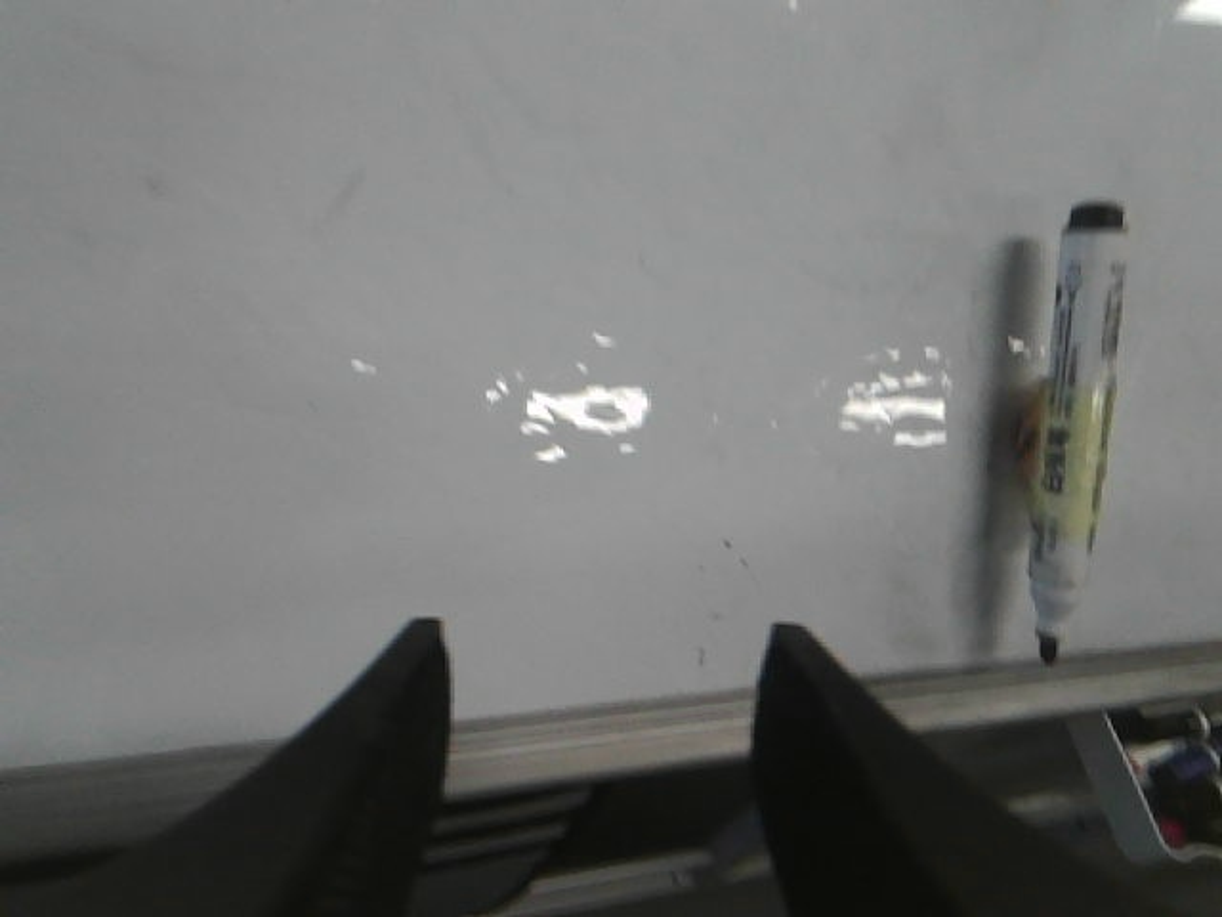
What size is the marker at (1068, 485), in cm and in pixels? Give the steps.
Real size ≈ 12.8 cm
Edges: (1049, 662), (1100, 202)
Size in pixels = sqrt((1100 - 1049)^2 + (662 - 202)^2) = 463 px
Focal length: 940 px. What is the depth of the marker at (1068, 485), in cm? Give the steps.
Depth = focal length * real size / size in pixels = 940 * 12.8 / 463 = 26.0 cm
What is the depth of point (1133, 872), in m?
0.505
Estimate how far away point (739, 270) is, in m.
0.232
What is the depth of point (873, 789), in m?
0.076
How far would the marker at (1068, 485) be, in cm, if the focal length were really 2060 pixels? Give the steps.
Depth = focal length * real size / size in pixels = 2060 * 12.8 / 463 = 57.0 cm
